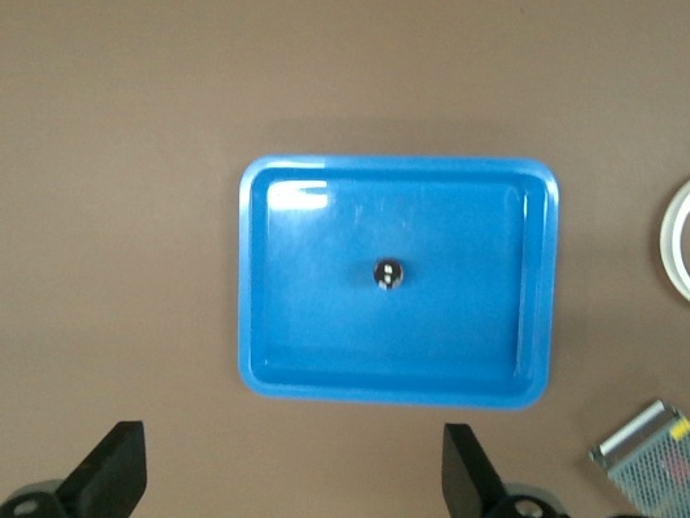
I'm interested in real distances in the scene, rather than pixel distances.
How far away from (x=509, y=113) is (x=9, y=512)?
556mm

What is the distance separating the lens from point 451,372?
22.82 inches

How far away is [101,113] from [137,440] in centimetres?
53.0

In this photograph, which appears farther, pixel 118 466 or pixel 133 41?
pixel 133 41

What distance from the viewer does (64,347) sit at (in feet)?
1.959

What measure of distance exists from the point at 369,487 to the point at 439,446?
0.097 m

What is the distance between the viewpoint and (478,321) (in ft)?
1.880

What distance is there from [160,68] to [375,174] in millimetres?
273

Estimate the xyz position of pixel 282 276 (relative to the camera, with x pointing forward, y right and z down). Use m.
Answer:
(0.578, -0.071, 0.020)

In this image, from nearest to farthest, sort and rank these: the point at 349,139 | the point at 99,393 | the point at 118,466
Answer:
the point at 118,466 < the point at 349,139 < the point at 99,393

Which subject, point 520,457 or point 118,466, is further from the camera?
point 520,457

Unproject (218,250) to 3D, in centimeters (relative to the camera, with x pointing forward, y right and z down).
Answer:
(57.9, -14.6, -1.0)

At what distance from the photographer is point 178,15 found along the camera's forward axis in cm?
55.9

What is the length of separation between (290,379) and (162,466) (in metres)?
0.201

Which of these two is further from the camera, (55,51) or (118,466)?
(55,51)

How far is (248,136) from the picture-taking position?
0.567 metres

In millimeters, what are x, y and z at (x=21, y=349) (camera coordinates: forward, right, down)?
(600, -396, 111)

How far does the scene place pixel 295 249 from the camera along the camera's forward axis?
1.886 ft

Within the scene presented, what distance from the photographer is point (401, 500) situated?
596mm

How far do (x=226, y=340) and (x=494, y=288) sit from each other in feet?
1.022

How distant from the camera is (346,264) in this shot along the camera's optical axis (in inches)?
22.60

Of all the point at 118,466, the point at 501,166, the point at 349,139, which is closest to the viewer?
the point at 118,466

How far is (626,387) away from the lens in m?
0.574
